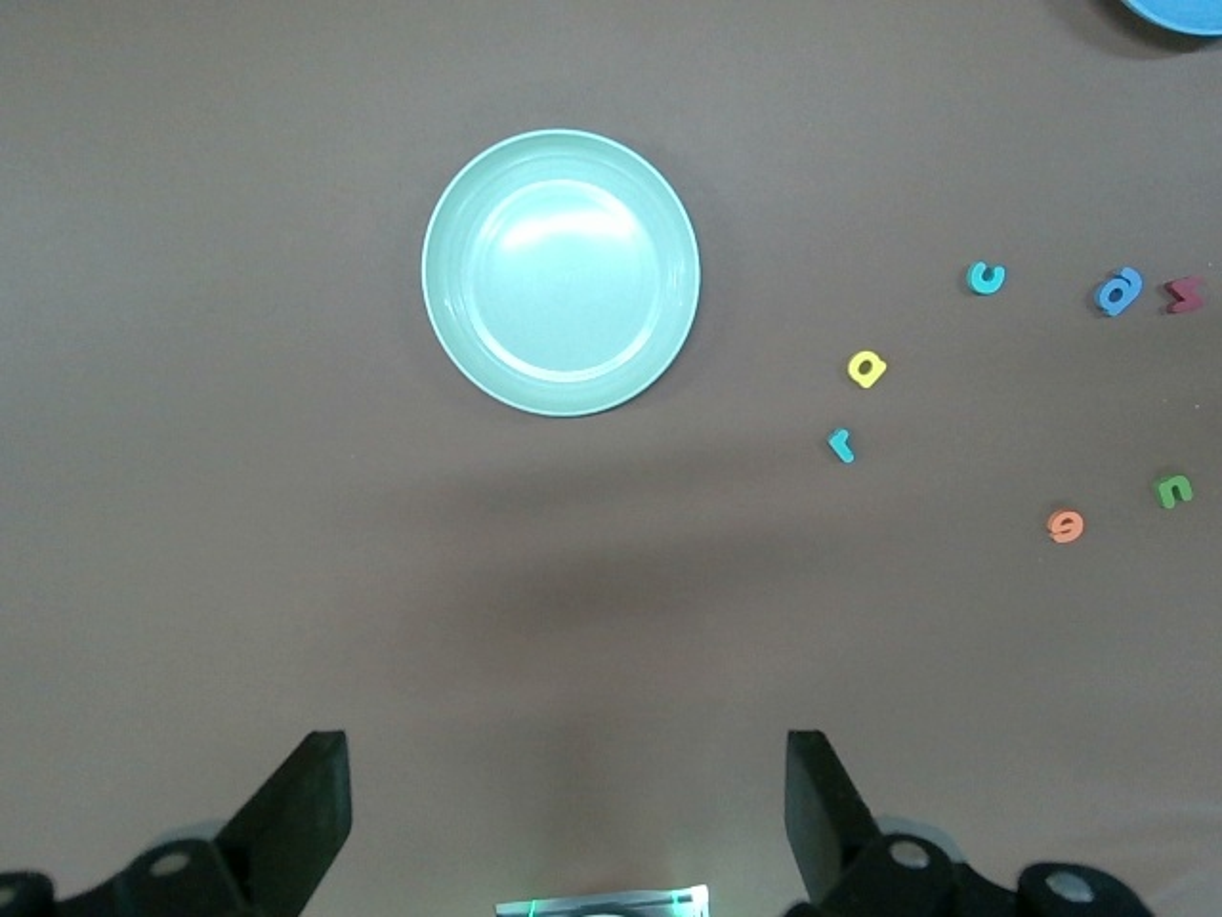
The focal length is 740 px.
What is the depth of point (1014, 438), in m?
0.577
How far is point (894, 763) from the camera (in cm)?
63.7
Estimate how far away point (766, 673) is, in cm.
61.8
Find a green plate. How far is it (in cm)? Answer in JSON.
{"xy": [562, 258], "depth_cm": 53.8}
